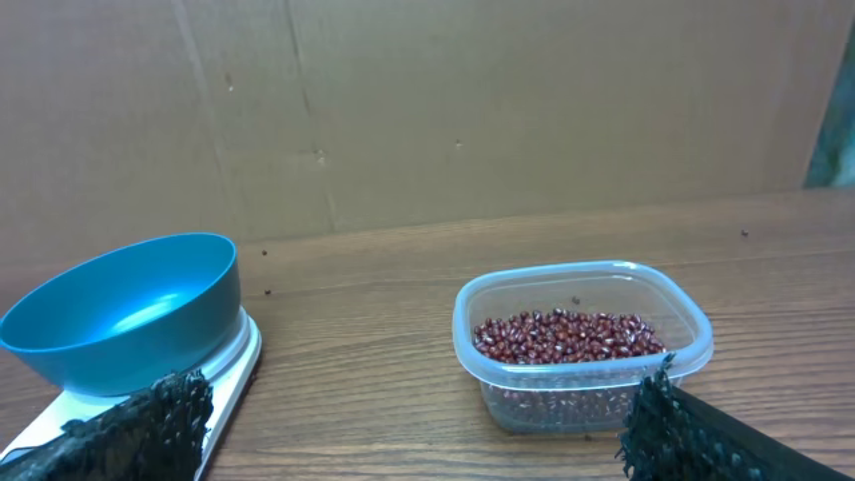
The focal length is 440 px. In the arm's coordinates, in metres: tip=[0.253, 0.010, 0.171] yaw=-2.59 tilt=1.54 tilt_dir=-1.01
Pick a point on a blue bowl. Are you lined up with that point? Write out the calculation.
Blue bowl: pixel (170, 275)
Going straight down, the gripper lands: below the picture
Error right in the picture ≈ -0.267 m
Error up in the picture ≈ 0.290 m
Picture right, in the arm's axes = (cos(yaw), sin(yaw)) = (cos(-2.59), sin(-2.59)) = (-0.852, -0.524)
Picture up, in the arm's axes = (-sin(yaw), cos(yaw)) = (0.524, -0.852)
Move = error right * picture right + error up * picture up = -0.267 * (-0.852, -0.524) + 0.290 * (0.524, -0.852) = (0.379, -0.107) m
Target = tip + move = (0.253, 0.010) + (0.379, -0.107) = (0.632, -0.097) m
Length of the move = sqrt(0.379^2 + (-0.107)^2) = 0.394 m
Lined up (within 0.02 m)? 0.394 >= 0.02, so no
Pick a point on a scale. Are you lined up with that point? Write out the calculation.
Scale: pixel (227, 366)
Going straight down, the gripper lands: below the picture
Error right in the picture ≈ -0.184 m
Error up in the picture ≈ 0.200 m
Picture right, in the arm's axes = (cos(yaw), sin(yaw)) = (cos(-2.59), sin(-2.59)) = (-0.852, -0.524)
Picture up, in the arm's axes = (-sin(yaw), cos(yaw)) = (0.524, -0.852)
Move = error right * picture right + error up * picture up = -0.184 * (-0.852, -0.524) + 0.200 * (0.524, -0.852) = (0.262, -0.074) m
Target = tip + move = (0.253, 0.010) + (0.262, -0.074) = (0.515, -0.064) m
Length of the move = sqrt(0.262^2 + (-0.074)^2) = 0.272 m
Lined up (within 0.02 m)? 0.272 >= 0.02, so no
